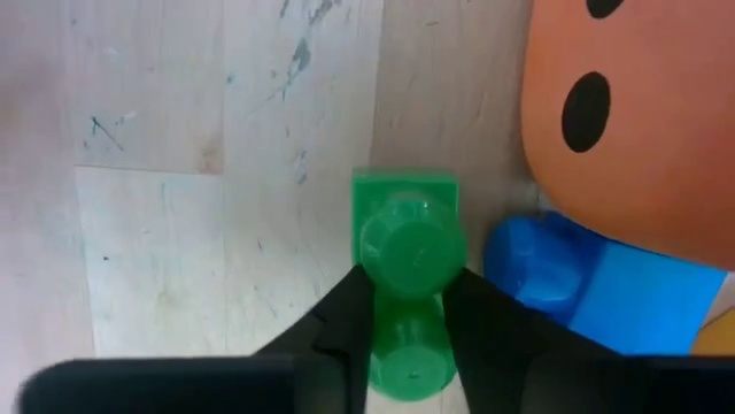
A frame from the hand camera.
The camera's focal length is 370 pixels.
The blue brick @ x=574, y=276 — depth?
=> 3.8 in from the camera.
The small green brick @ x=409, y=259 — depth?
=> 3.5 in from the camera.
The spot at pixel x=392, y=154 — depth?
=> 4.6 in from the camera.
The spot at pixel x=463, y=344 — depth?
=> 3.4 in from the camera.
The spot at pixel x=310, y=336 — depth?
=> 2.5 in from the camera.
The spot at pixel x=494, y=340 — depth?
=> 2.7 in from the camera.
